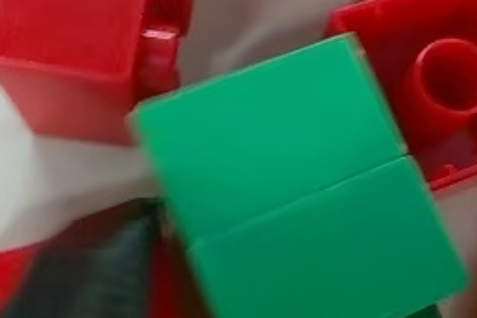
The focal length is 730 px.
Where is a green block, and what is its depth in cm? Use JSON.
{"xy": [244, 143], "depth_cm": 9.3}
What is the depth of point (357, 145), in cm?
9.5
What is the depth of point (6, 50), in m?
0.09
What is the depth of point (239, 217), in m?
0.09
